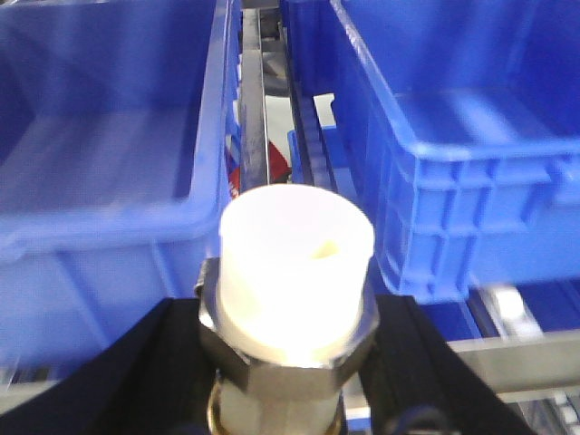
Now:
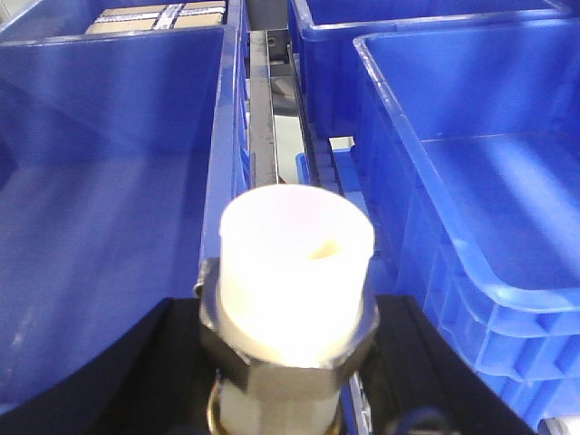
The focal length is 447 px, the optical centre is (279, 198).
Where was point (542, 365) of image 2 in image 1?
[461, 223]
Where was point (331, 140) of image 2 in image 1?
[315, 98]
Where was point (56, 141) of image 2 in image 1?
[70, 94]
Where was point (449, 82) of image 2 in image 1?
[416, 40]
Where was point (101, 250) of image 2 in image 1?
[114, 180]
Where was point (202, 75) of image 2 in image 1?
[199, 33]
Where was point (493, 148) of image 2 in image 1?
[456, 100]
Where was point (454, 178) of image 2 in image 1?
[421, 125]
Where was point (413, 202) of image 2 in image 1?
[373, 117]
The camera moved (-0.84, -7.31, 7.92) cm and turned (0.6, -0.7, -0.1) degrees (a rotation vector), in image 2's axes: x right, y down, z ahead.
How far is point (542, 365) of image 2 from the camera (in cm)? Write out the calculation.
Match in image 1: (461, 223)
Lens distortion: small
Without the rotation = (461, 223) rotated by (-0.6, 0.7, 0.1) degrees = (467, 228)
Shift in y = 228 - 365 = -137 px
Pixels from centre = 228 - 198 = 30 px
Depth = (focal length * move down - pixels from centre * move ahead) / shift = (447 * (-7.31) - 30 * 7.92) / (-137) = (-3267.57 - 237.6) / (-137) = -3505.17 / (-137) = 25.6 cm
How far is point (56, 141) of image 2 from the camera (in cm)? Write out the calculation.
Match in image 1: (70, 94)
Lens distortion: small
Without the rotation = (70, 94) rotated by (-0.6, 0.7, 0.1) degrees = (77, 99)
Shift in y = 99 - 141 = -42 px
Pixels from centre = 99 - 198 = -99 px
Depth = (focal length * move down - pixels from centre * move ahead) / shift = (447 * (-7.31) - (-99) * 7.92) / (-42) = (-3267.57 - (-784.08)) / (-42) = -2483.49 / (-42) = 59.1 cm
